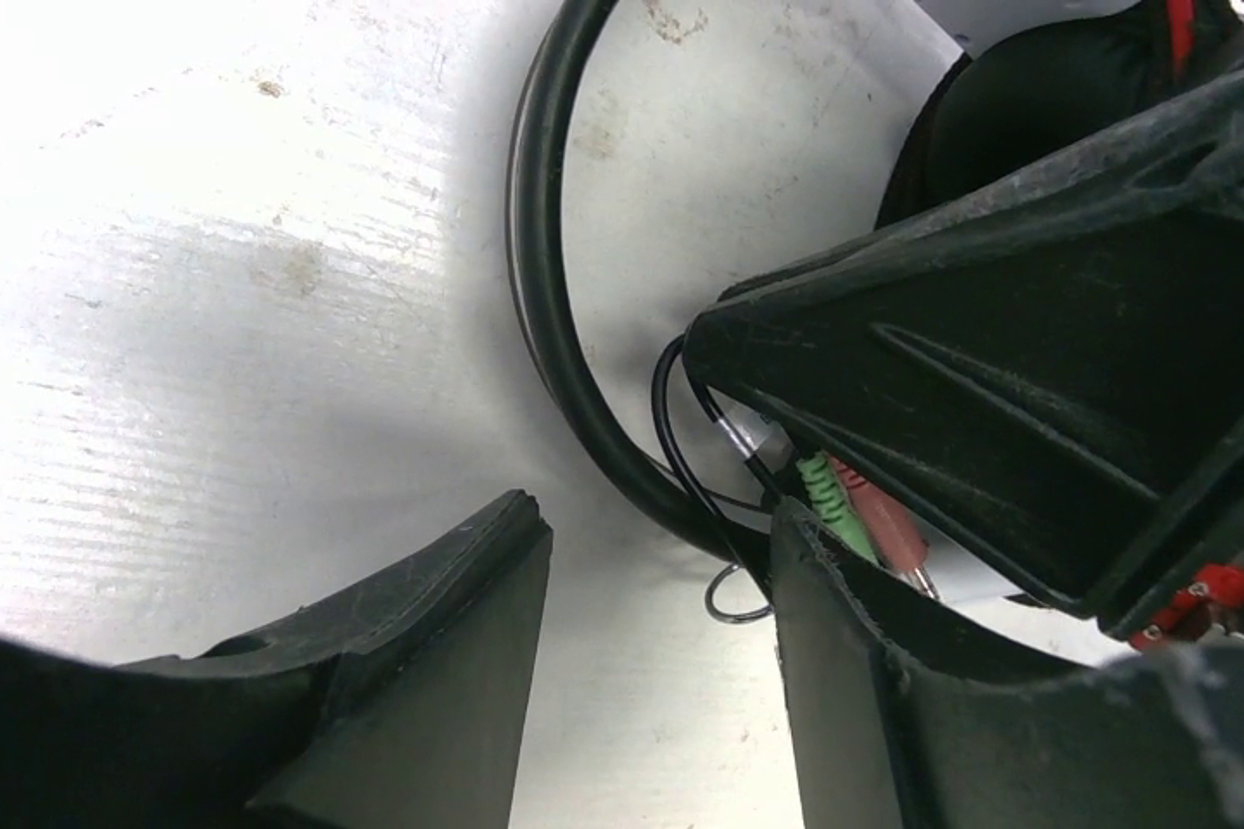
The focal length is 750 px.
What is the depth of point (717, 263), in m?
0.182
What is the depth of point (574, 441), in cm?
17.1
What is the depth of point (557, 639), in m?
0.178
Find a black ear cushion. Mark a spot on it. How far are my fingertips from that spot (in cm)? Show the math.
Where the fingertips would meet: pixel (652, 508), depth ~ 14.9 cm
Black ear cushion: pixel (1056, 82), depth ~ 14.9 cm
Ahead = object depth - fingertip depth = 14.9 - 14.9 = 0.0 cm
Right of the fingertips ~ 8.1 cm
Down from the fingertips ~ -8.5 cm
Straight-line distance = sqrt(ahead**2 + right**2 + down**2) = sqrt(0.0**2 + 8.1**2 + (-8.5)**2) = 11.7 cm
